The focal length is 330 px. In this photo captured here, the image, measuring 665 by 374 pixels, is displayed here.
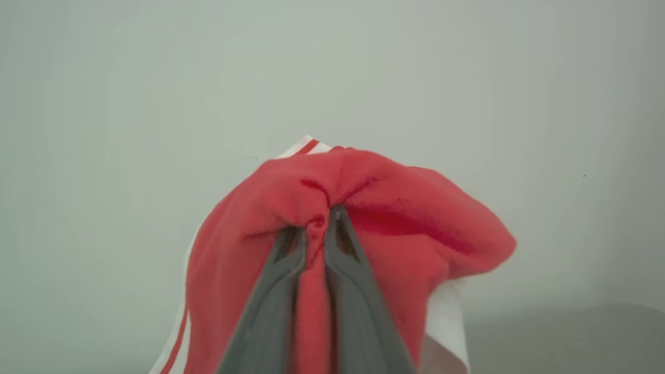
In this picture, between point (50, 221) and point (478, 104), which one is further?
point (478, 104)

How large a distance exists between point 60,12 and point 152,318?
42.9cm

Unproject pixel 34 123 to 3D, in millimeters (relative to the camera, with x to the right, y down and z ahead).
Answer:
(-368, -81, 366)

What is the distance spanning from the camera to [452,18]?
1.607 ft

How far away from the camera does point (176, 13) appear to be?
1.265 ft

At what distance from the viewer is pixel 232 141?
443 millimetres

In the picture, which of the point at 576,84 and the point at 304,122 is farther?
the point at 576,84

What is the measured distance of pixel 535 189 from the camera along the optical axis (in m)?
0.63

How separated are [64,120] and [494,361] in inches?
26.06

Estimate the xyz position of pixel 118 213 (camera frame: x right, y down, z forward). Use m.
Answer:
(-0.296, 0.036, 0.420)

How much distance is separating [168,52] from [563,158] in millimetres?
690

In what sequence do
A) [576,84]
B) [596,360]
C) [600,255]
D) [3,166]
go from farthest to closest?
[600,255] > [576,84] > [596,360] > [3,166]

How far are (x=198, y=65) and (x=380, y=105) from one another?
0.852 feet

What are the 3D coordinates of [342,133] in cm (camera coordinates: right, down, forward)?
(1.5, -7.9, 48.7)

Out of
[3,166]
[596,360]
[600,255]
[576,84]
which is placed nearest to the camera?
[3,166]

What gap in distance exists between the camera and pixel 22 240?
39.1cm

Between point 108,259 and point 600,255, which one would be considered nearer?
point 108,259

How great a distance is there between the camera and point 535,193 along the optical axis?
0.63m

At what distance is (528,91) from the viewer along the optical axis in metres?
0.56

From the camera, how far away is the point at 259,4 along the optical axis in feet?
1.35

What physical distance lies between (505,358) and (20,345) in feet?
2.37

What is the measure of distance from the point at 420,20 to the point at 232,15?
0.26 m

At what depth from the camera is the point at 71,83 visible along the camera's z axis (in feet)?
1.21
